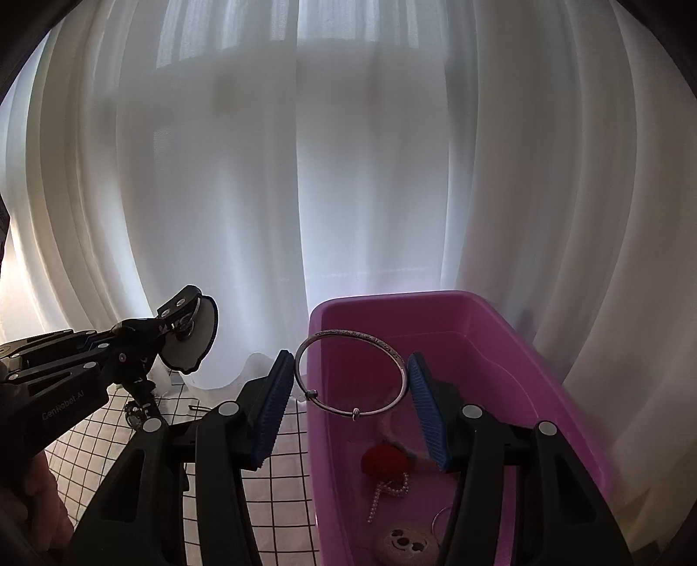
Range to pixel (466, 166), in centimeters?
32.6 centimeters
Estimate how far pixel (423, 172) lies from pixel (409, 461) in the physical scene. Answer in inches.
15.4 inches
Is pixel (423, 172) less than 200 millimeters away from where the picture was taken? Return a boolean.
False
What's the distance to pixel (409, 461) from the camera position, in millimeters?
309 millimeters
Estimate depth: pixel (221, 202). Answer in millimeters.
280 millimeters
